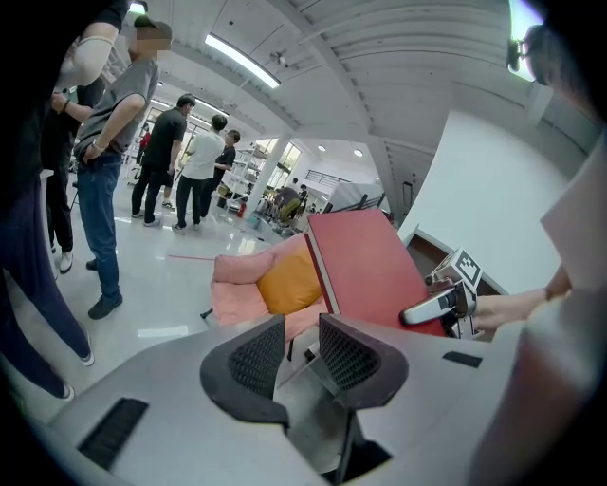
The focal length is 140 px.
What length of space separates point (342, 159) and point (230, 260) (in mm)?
5512

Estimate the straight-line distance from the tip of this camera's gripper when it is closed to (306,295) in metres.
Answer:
0.73

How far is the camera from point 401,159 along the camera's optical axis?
225.9 cm

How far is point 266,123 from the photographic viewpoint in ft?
11.63

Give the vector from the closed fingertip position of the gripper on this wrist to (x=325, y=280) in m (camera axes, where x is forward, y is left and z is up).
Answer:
(0.101, -0.026, 0.001)

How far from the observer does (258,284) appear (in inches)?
38.18

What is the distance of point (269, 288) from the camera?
90.2 cm

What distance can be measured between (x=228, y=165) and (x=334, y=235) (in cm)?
258.2

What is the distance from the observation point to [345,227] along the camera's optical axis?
0.25 meters

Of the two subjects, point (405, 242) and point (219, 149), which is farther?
point (219, 149)

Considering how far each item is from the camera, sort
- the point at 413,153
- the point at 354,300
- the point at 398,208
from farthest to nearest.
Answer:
the point at 398,208
the point at 413,153
the point at 354,300

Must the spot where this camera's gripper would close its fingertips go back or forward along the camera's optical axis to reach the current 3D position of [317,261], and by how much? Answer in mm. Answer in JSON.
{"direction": "forward", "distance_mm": 126}

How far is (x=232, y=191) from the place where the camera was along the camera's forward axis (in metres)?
3.58

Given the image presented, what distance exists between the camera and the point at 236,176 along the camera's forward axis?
364.2 cm

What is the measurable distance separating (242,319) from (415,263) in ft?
3.46

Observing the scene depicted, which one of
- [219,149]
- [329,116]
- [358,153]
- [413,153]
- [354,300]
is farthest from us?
[358,153]

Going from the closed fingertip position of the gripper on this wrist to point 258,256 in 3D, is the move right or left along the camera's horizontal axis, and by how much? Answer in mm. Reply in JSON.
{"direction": "left", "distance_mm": 329}

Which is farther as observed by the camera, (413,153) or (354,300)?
(413,153)

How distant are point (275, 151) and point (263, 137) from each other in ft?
4.90

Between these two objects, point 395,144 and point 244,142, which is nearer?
point 395,144

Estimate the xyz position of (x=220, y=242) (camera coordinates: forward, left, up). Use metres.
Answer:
(2.137, 1.335, 0.048)

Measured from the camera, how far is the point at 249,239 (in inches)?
110.23

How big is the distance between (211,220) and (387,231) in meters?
3.18

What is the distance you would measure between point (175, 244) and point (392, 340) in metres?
2.18

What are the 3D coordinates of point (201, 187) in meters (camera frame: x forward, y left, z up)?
(1.725, 1.453, 0.832)

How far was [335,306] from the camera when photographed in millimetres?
191

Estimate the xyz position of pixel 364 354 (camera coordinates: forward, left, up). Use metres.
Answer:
(0.061, -0.032, -0.057)
